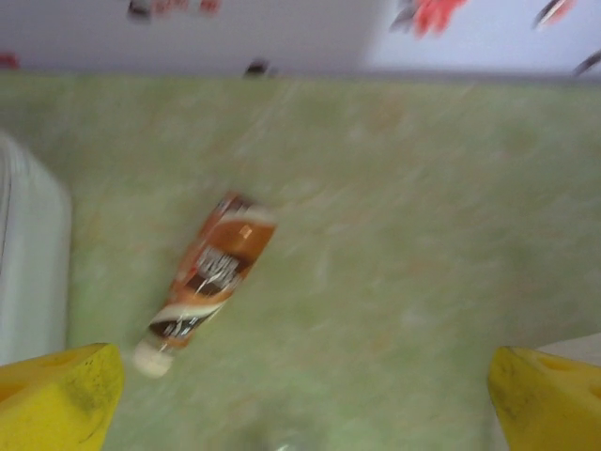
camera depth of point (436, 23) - 17 inches.
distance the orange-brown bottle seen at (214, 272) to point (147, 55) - 12 inches.
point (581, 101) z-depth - 21 inches.
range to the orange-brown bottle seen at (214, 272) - 12 inches.
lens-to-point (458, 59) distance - 20 inches.
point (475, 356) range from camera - 14 inches.
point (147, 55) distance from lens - 17 inches.
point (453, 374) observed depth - 14 inches.
